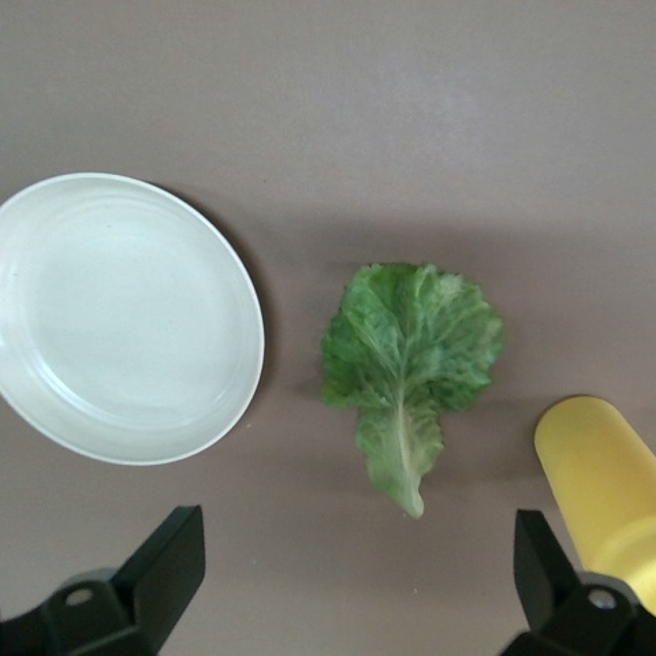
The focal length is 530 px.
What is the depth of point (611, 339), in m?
0.357
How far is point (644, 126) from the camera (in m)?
0.318
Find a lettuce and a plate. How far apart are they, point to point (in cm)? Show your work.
Lettuce: pixel (413, 340), depth ≈ 34.9 cm
Plate: pixel (115, 317), depth ≈ 36.2 cm
Gap across the image ≈ 20.5 cm
Depth gap = 36.2 - 34.9 = 1.3 cm
Distance = √(gap across the image² + depth gap²) = √(20.5² + 1.3²) = 20.5 cm
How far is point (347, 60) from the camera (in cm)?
31.6
